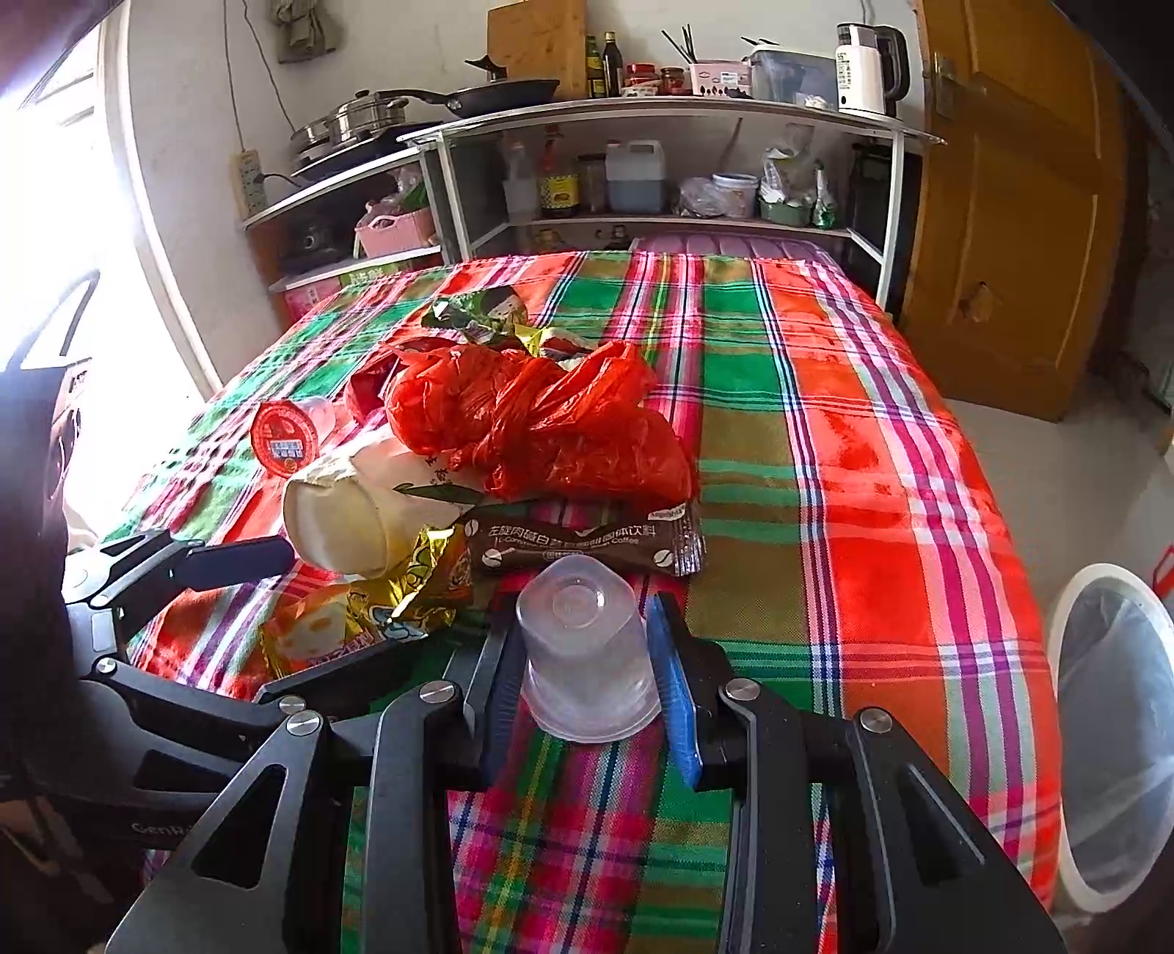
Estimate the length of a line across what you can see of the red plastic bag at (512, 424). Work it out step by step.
True size ≈ 9.7 cm
Opposite edges: (391, 424), (668, 424)
Apparent size = 668 − 391 = 277 px
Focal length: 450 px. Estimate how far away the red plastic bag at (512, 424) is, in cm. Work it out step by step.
Distance = focal length × true size ÷ apparent size = 450 × 9.7 ÷ 277 = 15.8 cm
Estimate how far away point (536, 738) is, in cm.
11.6
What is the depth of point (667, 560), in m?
0.147
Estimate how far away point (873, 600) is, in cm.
12.9
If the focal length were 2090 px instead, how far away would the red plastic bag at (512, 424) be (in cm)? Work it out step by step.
Distance = focal length × true size ÷ apparent size = 2090 × 9.7 ÷ 277 = 73.2 cm
